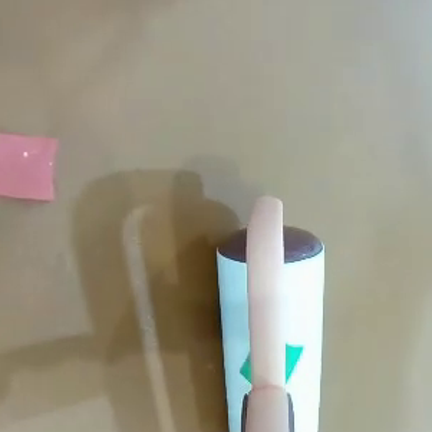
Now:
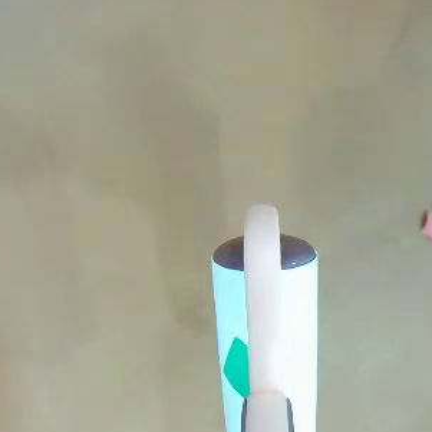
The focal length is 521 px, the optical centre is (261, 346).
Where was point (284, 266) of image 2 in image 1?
moved
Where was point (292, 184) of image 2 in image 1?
out of view
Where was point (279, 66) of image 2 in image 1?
out of view
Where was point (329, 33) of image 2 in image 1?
out of view
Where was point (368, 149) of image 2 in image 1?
out of view
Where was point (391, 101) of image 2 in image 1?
out of view
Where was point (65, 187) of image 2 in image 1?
out of view
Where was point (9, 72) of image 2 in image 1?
out of view
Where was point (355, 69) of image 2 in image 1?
out of view
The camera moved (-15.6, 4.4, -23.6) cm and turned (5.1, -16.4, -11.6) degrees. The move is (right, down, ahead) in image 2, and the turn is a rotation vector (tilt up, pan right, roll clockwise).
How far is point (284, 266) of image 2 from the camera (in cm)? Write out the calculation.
Match in image 1: it moved, so can't triangulate
Estimated depth ≈ 16.4 cm
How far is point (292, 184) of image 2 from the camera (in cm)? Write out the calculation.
Match in image 1: out of view, so can't triangulate
Estimated depth ≈ 32.2 cm
